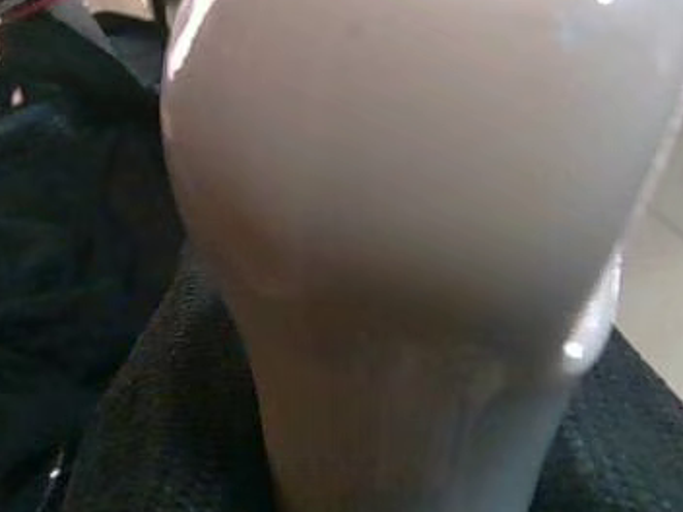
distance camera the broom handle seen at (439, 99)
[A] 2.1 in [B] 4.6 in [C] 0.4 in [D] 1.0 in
[A] 2.1 in
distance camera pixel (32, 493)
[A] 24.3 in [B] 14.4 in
[A] 24.3 in
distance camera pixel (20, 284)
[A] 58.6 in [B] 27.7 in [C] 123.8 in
[B] 27.7 in
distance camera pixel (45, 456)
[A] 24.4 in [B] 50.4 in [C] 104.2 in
[A] 24.4 in
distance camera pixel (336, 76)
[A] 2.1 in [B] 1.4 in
[A] 2.1 in
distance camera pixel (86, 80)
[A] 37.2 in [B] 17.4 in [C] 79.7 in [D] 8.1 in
[A] 37.2 in
